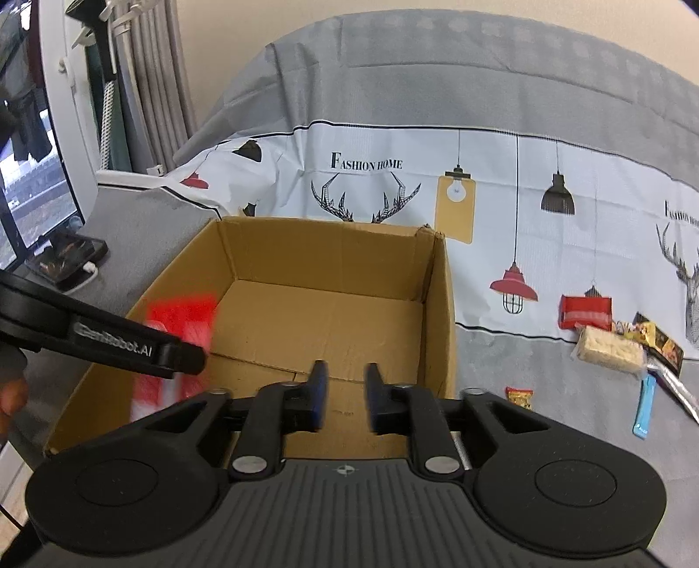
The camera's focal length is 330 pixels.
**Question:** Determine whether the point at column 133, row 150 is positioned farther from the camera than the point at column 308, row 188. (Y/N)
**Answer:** Y

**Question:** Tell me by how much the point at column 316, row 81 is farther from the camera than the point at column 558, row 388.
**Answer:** Roughly 19.2 cm

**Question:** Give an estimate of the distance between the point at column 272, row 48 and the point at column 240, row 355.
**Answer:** Roughly 58.8 cm

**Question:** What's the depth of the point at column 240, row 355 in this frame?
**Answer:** Roughly 33.8 cm

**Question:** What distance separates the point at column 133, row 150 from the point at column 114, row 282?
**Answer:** Roughly 58.4 cm

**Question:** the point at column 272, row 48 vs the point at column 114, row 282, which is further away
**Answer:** The point at column 272, row 48

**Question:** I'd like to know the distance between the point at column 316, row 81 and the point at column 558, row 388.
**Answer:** Roughly 59.4 cm

